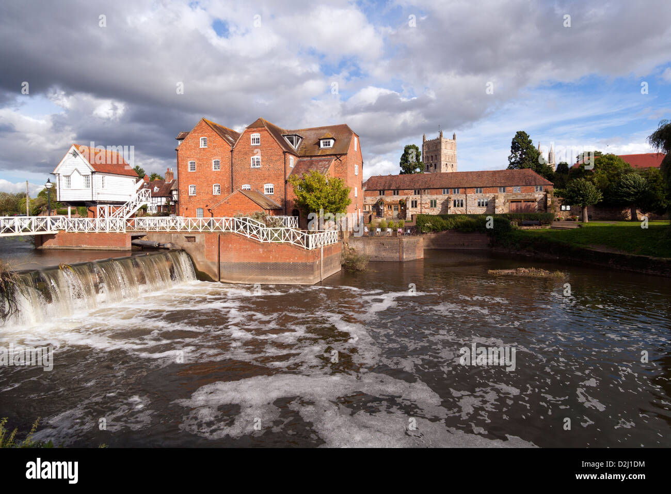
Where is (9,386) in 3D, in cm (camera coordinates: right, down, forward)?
(-786, 335, 922)

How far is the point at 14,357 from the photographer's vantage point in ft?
35.6

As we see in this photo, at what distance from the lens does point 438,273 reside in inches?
1115

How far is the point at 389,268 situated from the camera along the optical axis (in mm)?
30562

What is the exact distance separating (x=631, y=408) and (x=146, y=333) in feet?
46.2

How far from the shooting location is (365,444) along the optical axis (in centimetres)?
711

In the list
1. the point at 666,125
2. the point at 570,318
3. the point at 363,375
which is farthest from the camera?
the point at 666,125

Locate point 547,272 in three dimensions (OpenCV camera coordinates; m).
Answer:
(14.63, 1.76, 26.39)

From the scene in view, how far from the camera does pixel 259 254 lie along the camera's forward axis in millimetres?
23484

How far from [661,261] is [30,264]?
3791 centimetres

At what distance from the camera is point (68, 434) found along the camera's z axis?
7301 millimetres

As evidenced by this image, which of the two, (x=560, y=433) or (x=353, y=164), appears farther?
(x=353, y=164)

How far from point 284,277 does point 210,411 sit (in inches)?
593

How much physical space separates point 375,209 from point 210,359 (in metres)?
53.5

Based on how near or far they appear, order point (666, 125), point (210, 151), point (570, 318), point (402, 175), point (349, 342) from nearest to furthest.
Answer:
point (349, 342)
point (570, 318)
point (666, 125)
point (210, 151)
point (402, 175)

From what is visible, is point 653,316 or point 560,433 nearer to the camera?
point 560,433

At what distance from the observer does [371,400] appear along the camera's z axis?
879 centimetres

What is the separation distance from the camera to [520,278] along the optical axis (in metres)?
25.4

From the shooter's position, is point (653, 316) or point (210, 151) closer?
point (653, 316)

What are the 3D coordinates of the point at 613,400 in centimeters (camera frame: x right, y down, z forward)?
(634, 350, 873)

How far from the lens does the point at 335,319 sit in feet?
51.4

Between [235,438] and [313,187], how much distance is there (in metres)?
26.0

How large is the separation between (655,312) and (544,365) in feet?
32.1
